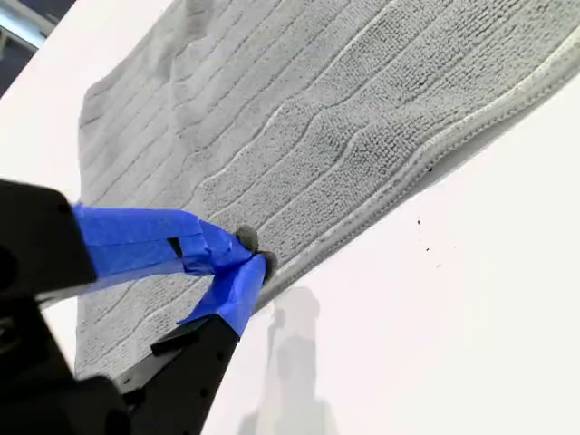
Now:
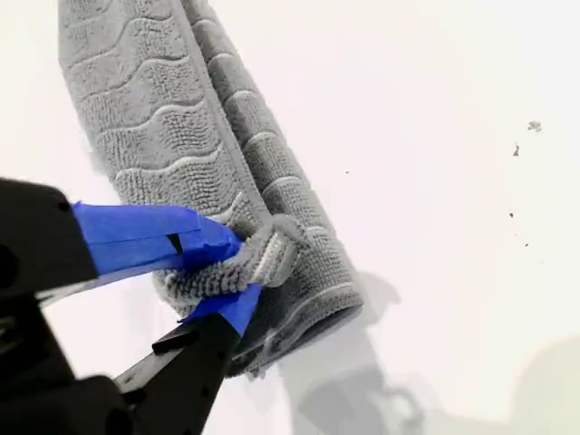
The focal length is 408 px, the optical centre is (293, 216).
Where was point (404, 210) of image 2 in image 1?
[341, 253]
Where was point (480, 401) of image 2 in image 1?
out of view
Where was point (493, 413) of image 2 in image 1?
out of view
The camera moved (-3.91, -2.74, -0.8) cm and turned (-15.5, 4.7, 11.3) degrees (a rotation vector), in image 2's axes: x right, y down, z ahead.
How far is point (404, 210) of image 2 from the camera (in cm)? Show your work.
Match in image 1: (341, 253)
Lens distortion: small
With the camera's turn undone = (341, 253) rotated by (15.5, -4.7, -11.3) degrees = (303, 136)
Parallax in x = 303 - 404 = -101 px
Pixels from centre = 303 - 293 = 10 px
Depth = (focal length * move right - pixels from centre * move ahead) / parallax = (408 * (-3.91) - 10 * (-0.8)) / (-101) = (-1595.28 - (-8)) / (-101) = -1587.28 / (-101) = 15.7 cm
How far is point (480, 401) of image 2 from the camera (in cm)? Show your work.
Match in image 1: out of view, so can't triangulate
Depth ~ 14.3 cm
